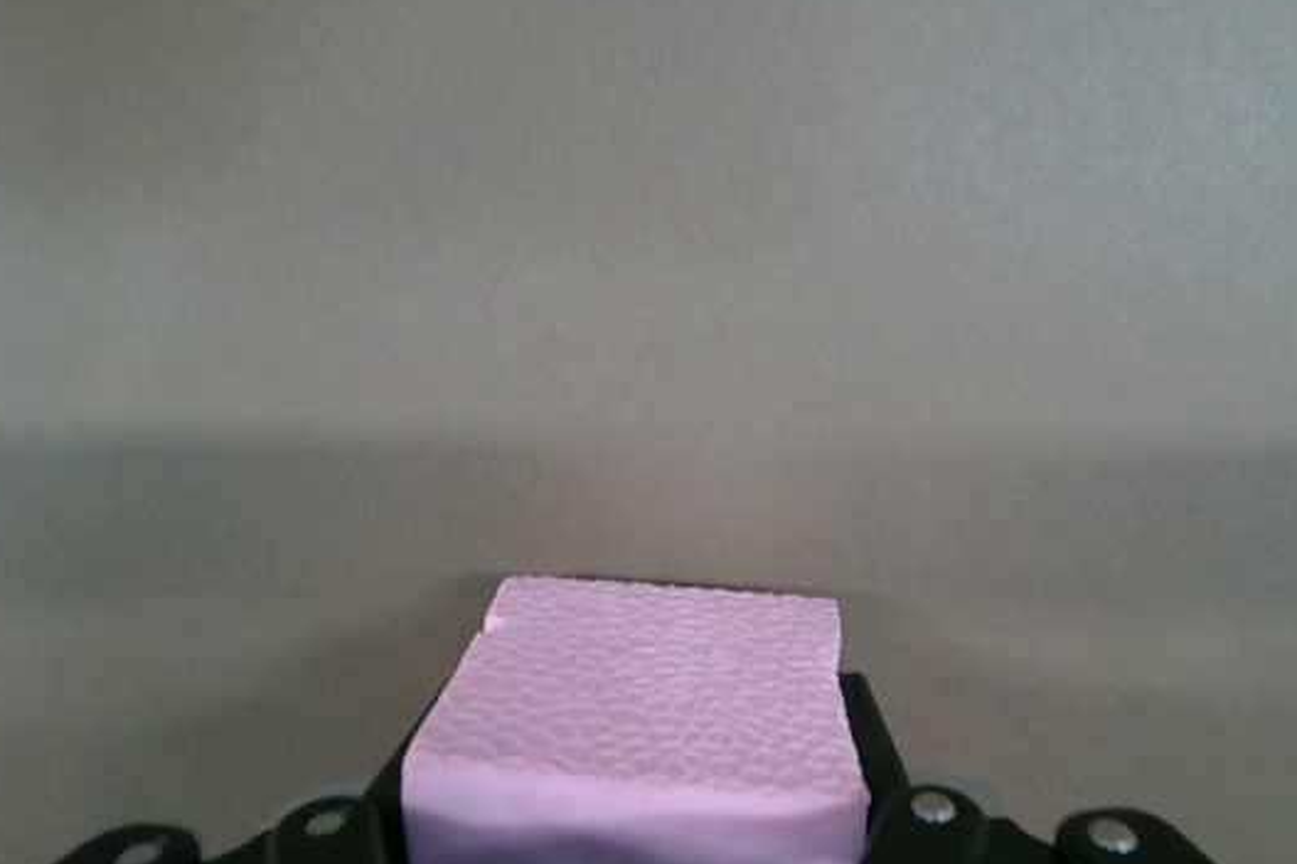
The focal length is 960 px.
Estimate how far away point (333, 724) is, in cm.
18.6
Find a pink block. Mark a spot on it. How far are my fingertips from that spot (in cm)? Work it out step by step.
Where the fingertips would meet: at (657, 712), depth ≈ 16.4 cm
Pink block: at (633, 774), depth ≈ 11.1 cm
Ahead = object depth - fingertip depth = 11.1 - 16.4 = -5.3 cm
Right of the fingertips ≈ 0.1 cm
Down from the fingertips ≈ -1.2 cm
Distance = sqrt(ahead^2 + right^2 + down^2) = sqrt((-5.3)^2 + 0.1^2 + (-1.2)^2) = 5.4 cm
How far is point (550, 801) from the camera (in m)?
0.110
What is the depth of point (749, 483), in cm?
18.1
